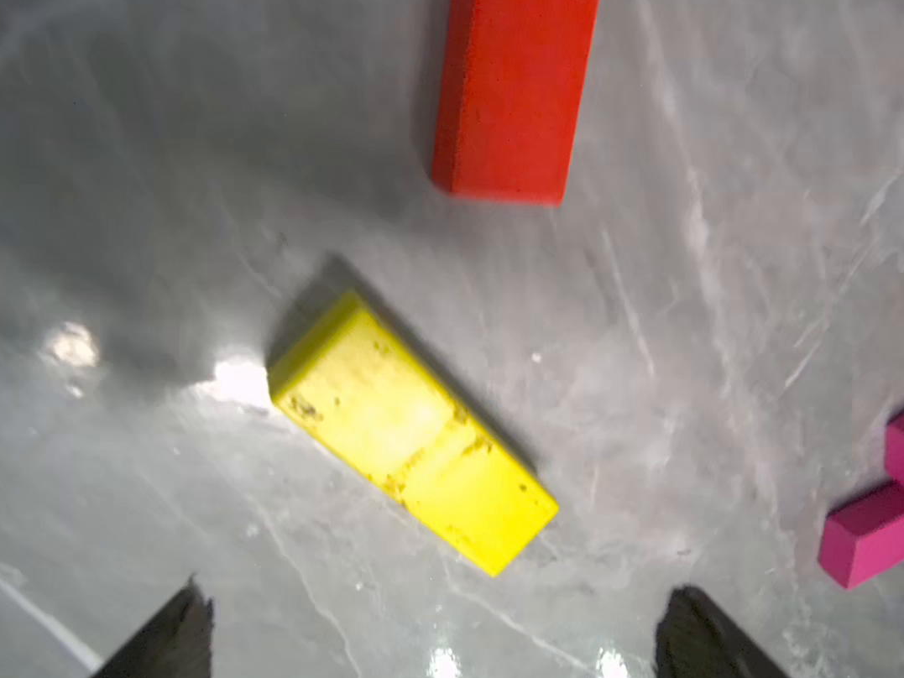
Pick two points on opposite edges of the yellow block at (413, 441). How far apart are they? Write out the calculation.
Physical size ≈ 2.8 cm
Opposite edges: (373, 482), (456, 399)
Apparent size = √((456 - 373)² + (482 - 399)²) = 117 px
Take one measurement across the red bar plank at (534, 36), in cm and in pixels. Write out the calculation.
Physical size ≈ 3.1 cm
Opposite edges: (449, 23), (590, 46)
Apparent size = √((590 - 449)² + (46 - 23)²) = 143 px
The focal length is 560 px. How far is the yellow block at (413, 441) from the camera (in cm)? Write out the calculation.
Depth = focal length × physical size / apparent size = 560 × 2.8 / 117 = 13.4 cm
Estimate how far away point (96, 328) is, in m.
0.12
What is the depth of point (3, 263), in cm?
10.9
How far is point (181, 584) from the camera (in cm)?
14.4
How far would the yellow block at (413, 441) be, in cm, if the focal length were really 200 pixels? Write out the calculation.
Depth = focal length × physical size / apparent size = 200 × 2.8 / 117 = 4.8 cm
